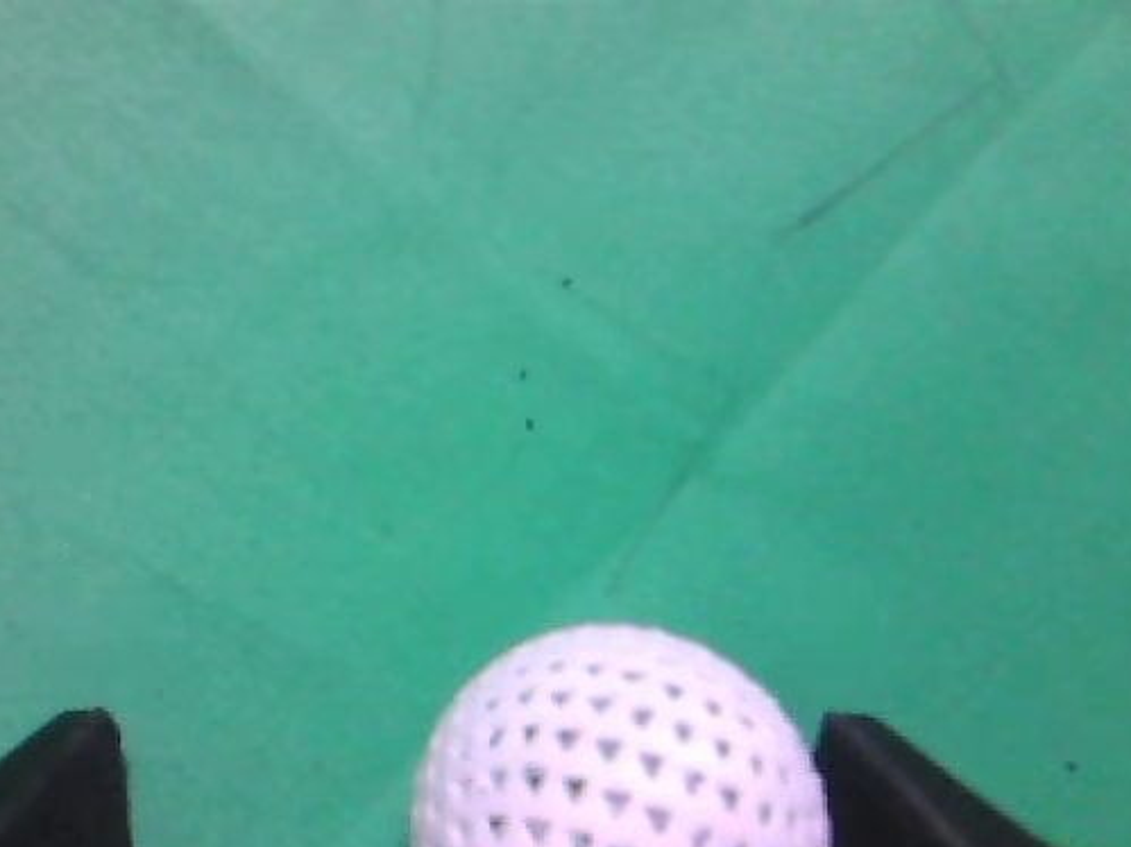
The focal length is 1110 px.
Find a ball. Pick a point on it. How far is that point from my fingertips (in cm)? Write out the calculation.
Where the fingertips would meet: at (474, 799), depth ≈ 12.0 cm
Ball: at (622, 832), depth ≈ 9.3 cm
Forward = object depth − fingertip depth = 9.3 − 12.0 = -2.7 cm
Right of the fingertips ≈ 1.2 cm
Down from the fingertips ≈ -0.5 cm
Total distance = √(forward² + right² + down²) = √((-2.7)² + 1.2² + (-0.5)²) = 3.0 cm
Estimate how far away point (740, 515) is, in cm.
13.2
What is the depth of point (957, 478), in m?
0.13
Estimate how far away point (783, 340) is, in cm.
13.2
